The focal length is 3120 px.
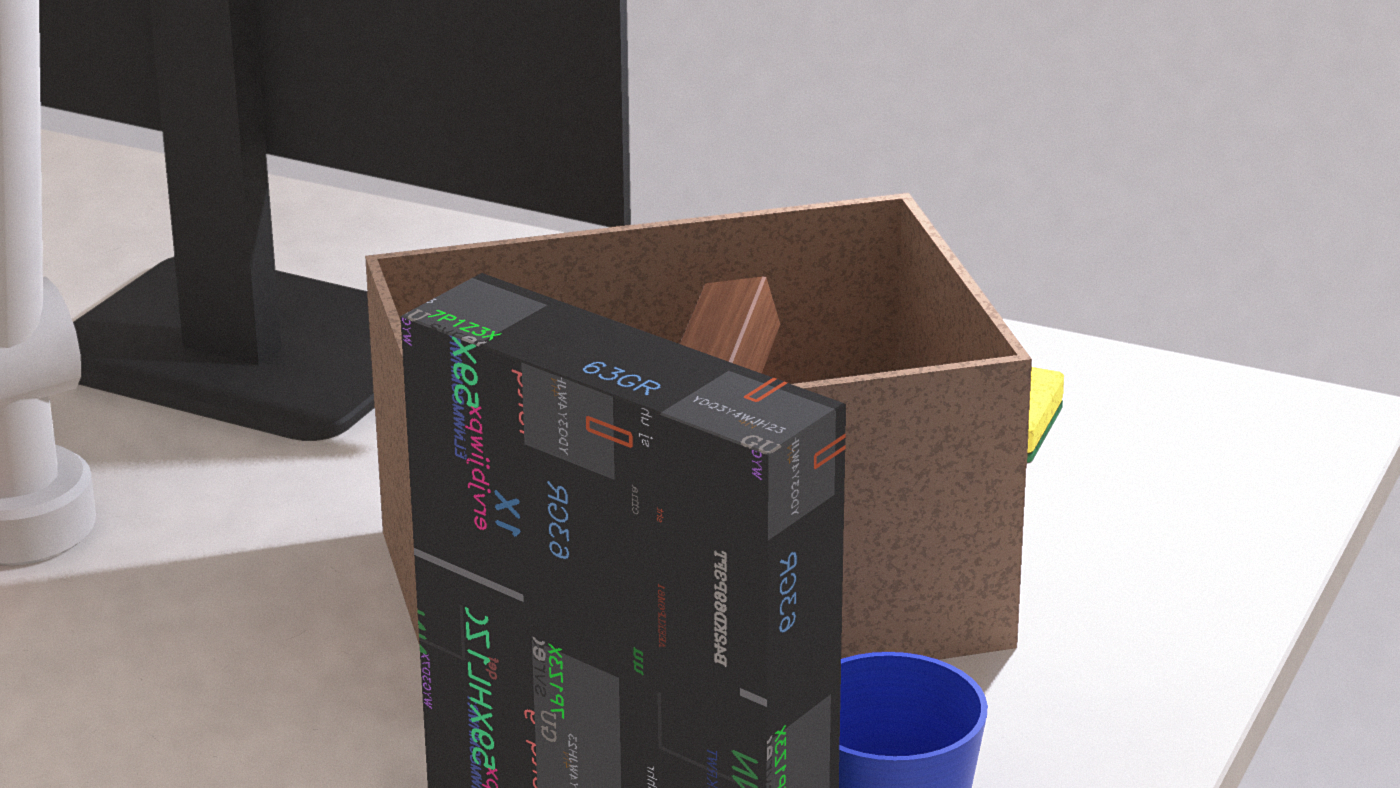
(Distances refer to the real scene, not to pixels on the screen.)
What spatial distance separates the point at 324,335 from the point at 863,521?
1.576ft

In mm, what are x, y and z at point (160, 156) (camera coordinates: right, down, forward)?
(-375, -165, 2170)

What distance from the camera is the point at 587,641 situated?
4.462 feet

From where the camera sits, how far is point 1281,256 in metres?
3.951

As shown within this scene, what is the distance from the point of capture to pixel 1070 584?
1.674m

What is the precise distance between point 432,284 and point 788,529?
435 mm

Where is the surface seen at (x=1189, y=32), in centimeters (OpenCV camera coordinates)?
(72.3, -53.4, 461.0)

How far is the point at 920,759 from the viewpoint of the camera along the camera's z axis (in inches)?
53.95

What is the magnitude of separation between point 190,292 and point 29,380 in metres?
0.229

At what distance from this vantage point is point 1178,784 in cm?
151.4

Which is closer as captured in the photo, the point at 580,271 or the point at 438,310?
the point at 438,310

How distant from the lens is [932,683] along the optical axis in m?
1.440

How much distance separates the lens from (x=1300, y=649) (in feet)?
5.395

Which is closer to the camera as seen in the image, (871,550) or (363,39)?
(871,550)

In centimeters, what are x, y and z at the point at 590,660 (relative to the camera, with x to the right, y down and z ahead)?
(-4.8, 11.6, 136.4)

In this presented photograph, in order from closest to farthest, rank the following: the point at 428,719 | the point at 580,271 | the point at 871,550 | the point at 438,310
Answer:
the point at 438,310 < the point at 428,719 < the point at 871,550 < the point at 580,271

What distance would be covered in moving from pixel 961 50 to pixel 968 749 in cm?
324.6

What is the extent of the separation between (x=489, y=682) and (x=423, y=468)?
0.106 metres

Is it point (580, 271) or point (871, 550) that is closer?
point (871, 550)

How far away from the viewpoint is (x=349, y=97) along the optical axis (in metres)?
1.790

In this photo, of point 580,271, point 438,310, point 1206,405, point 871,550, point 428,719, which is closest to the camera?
point 438,310

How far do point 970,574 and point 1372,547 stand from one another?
72.36 inches

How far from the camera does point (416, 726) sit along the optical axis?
1561mm
